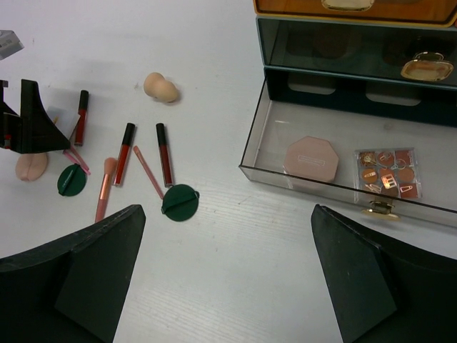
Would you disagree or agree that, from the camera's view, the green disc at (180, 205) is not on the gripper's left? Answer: Disagree
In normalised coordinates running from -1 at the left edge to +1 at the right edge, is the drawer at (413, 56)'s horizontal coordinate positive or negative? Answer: Positive
